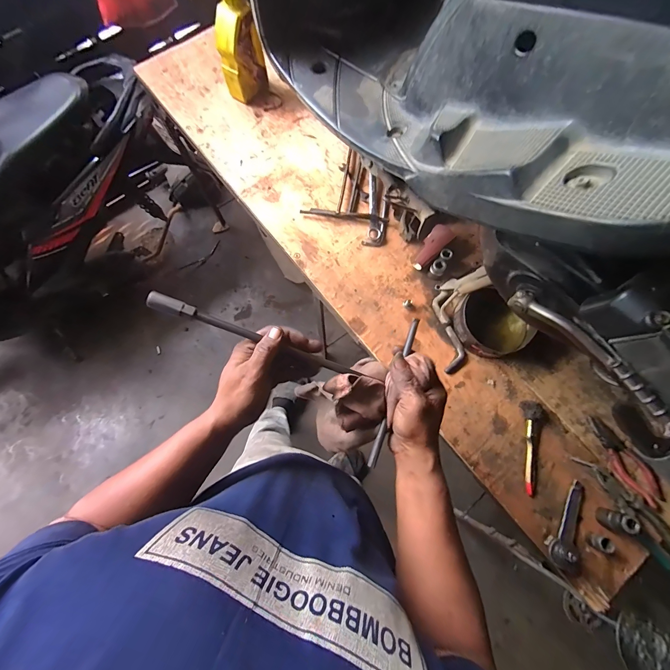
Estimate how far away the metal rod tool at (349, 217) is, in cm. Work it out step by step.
Edge pixels: (300, 210), (388, 220)
True size parallel to the image plane ~ 20.5 cm
Size in the image = sqrt((388 - 300)**2 + (220 - 210)**2) = 89 px
Focal length ~ 310 px
Depth = focal length * true size / size in the image = 310 * 20.5 / 89 = 71.4 cm
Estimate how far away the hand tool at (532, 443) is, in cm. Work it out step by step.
Edge pixels: (528, 401), (533, 498)
True size parallel to the image plane ~ 17.8 cm
Size in the image = sqrt((533 - 528)**2 + (498 - 401)**2) = 97 px
Depth = focal length * true size / size in the image = 310 * 17.8 / 97 = 56.9 cm
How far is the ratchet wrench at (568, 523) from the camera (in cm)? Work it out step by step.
Edge pixels: (575, 480), (570, 575)
True size parallel to the image plane ~ 16.1 cm
Size in the image = sqrt((575 - 570)**2 + (575 - 480)**2) = 95 px
Depth = focal length * true size / size in the image = 310 * 16.1 / 95 = 52.5 cm
